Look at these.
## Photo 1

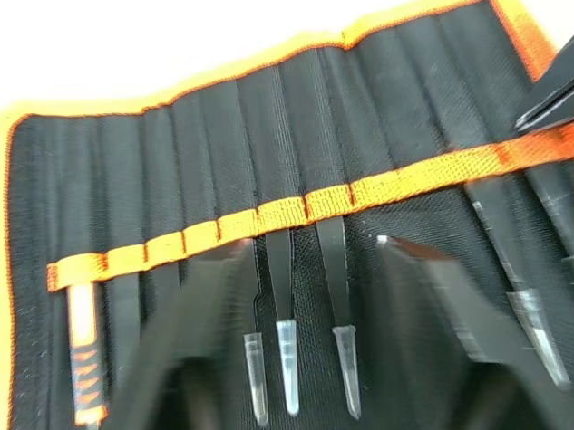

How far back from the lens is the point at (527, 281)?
The camera is 9.8 cm from the point at (527, 281).
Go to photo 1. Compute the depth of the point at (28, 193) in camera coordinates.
Somewhere near 13.4 cm.
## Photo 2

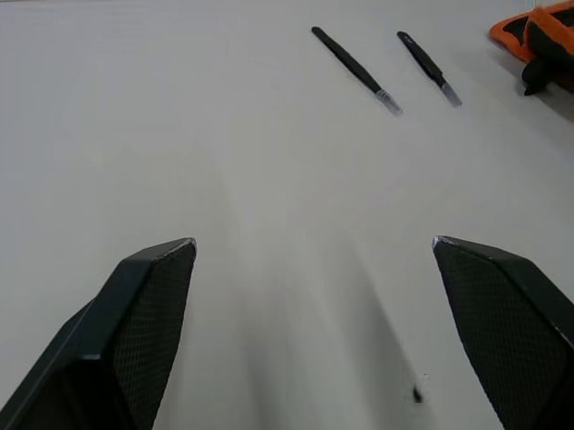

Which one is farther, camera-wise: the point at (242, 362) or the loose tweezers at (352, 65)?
The loose tweezers at (352, 65) is more distant.
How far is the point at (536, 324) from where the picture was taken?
6.2 cm from the camera.
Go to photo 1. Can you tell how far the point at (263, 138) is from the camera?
I'd estimate 12.5 cm.
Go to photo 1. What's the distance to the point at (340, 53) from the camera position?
The camera is 12.8 cm from the point at (340, 53).
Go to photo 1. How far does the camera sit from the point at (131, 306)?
11.9 cm, roughly.
